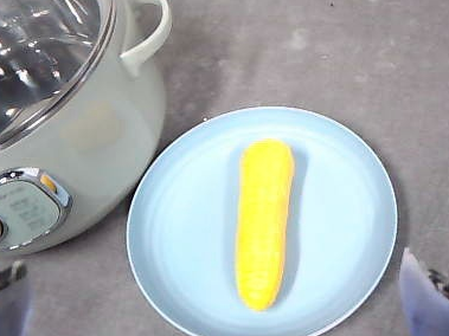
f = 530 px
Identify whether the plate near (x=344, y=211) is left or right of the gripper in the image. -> right
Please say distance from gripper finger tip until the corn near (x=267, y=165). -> 27 cm
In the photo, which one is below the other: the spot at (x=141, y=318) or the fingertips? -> the spot at (x=141, y=318)
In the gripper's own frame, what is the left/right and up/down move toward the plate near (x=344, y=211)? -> right by 9 cm, then down by 10 cm
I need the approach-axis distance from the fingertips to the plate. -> 25 cm
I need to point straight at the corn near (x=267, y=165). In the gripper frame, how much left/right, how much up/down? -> right by 4 cm, then down by 7 cm
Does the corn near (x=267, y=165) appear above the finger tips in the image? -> yes
